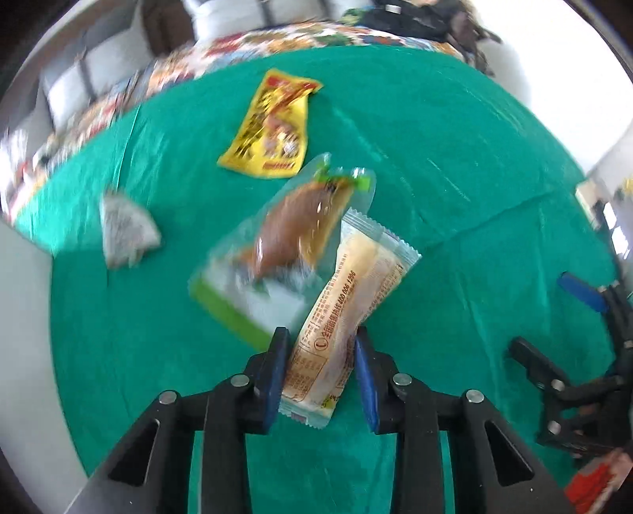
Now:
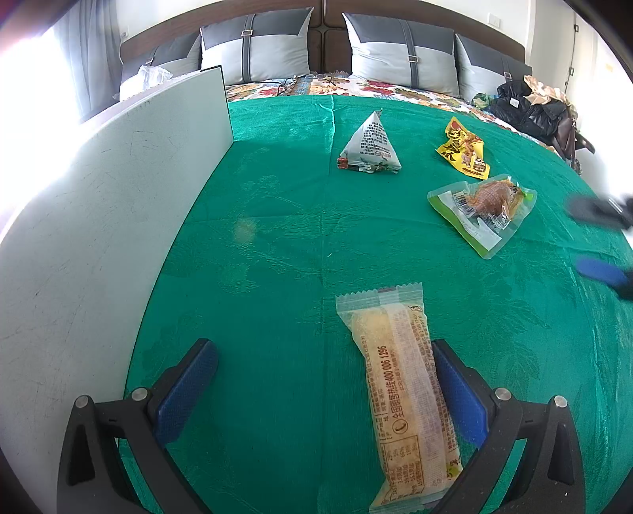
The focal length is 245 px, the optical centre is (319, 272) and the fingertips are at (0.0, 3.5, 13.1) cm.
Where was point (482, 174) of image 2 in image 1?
[292, 164]
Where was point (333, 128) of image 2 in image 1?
[118, 183]
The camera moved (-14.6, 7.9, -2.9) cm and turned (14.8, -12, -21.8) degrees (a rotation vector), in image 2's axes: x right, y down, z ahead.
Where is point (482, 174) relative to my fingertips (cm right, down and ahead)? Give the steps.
In image 1: (292, 164)
Lens distortion: too large to triangulate
Depth by eye: about 21.1 cm
Right of the camera: about 18.1 cm
Down from the camera: about -10.8 cm
From the fingertips = (right, down, depth) - fingertips = (18.1, -10.8, 21.1) - (0.0, 3.5, 13.1) = (18.1, -14.3, 8.0) cm
Between the fingers? no
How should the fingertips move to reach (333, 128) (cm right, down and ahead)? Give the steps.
In image 1: (118, 183)
Lens distortion: too large to triangulate
Depth by eye: about 26.5 cm
Right of the camera: about 1.7 cm
Down from the camera: about -17.8 cm
From the fingertips = (right, down, depth) - fingertips = (1.7, -17.8, 26.5) - (0.0, 3.5, 13.1) = (1.7, -21.3, 13.4) cm
Between the fingers? no
